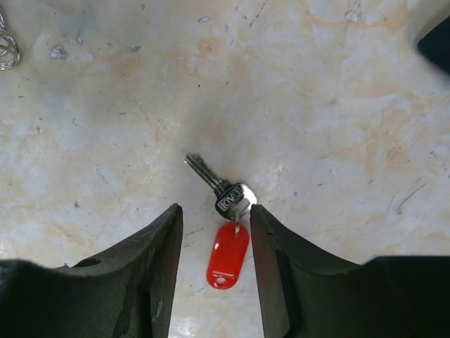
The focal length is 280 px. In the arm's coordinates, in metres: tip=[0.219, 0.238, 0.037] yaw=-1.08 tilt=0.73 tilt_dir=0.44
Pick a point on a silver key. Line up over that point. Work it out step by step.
Silver key: at (236, 196)
Where the gripper would land: (216, 197)
Offset right in the picture ≈ 0.013 m
Offset up in the picture ≈ 0.000 m
Picture right, in the arm's axes = (cos(yaw), sin(yaw)) = (cos(-1.08), sin(-1.08)) = (0.471, -0.882)
Picture up, in the arm's axes = (-sin(yaw), cos(yaw)) = (0.882, 0.471)
Move = offset right * picture right + offset up * picture up = 0.013 * (0.471, -0.882) + 0.000 * (0.882, 0.471) = (0.006, -0.011) m
Goal = tip + move = (0.219, 0.238) + (0.006, -0.011) = (0.225, 0.227) m
Distance to move = sqrt(0.006^2 + (-0.011)^2) = 0.013 m
Lined up before the move (within 0.02 m)? 0.013 < 0.02, so yes
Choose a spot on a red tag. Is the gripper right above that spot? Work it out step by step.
Red tag: at (230, 246)
Where the gripper would land: (216, 197)
Offset right in the picture ≈ 0.009 m
Offset up in the picture ≈ -0.032 m
Picture right, in the arm's axes = (cos(yaw), sin(yaw)) = (cos(-1.08), sin(-1.08)) = (0.471, -0.882)
Picture up, in the arm's axes = (-sin(yaw), cos(yaw)) = (0.882, 0.471)
Move = offset right * picture right + offset up * picture up = 0.009 * (0.471, -0.882) + (-0.032) * (0.882, 0.471) = (-0.024, -0.023) m
Goal = tip + move = (0.219, 0.238) + (-0.024, -0.023) = (0.195, 0.215) m
Distance to move = sqrt((-0.024)^2 + (-0.023)^2) = 0.033 m
Lined up (within 0.02 m)? 0.033 >= 0.02, so no
